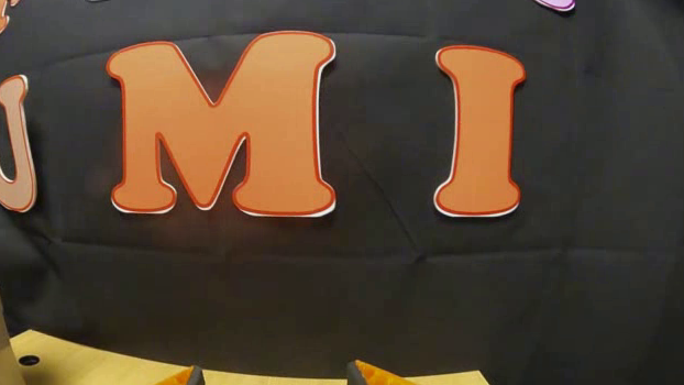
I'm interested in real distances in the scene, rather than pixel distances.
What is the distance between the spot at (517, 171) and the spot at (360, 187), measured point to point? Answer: 24.5cm
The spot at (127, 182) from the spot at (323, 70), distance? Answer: 33.9cm
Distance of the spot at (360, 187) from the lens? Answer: 46.9cm
